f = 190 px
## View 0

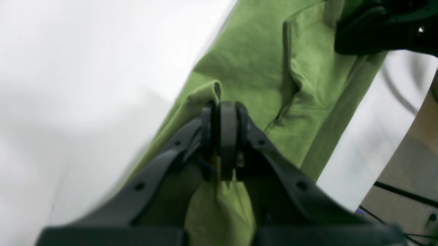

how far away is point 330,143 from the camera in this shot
~199 millimeters.
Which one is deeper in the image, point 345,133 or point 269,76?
Point 345,133.
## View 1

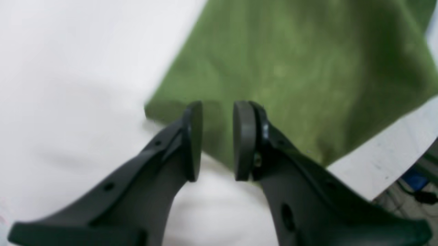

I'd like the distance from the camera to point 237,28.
~170 millimeters.
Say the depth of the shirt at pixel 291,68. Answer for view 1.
~169 millimeters.
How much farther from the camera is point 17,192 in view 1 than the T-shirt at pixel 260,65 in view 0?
82 millimeters.
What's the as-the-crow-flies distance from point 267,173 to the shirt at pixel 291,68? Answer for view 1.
~117 millimeters.
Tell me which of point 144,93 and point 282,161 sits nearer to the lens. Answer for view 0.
Point 282,161.
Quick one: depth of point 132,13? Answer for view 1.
~184 millimeters.
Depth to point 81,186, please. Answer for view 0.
~165 millimeters.
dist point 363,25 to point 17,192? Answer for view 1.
~455 millimeters.
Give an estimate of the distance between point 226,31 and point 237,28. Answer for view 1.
~11 millimeters.
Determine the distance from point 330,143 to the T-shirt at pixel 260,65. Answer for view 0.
~114 millimeters.
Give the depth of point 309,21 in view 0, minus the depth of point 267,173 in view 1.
88 millimeters.
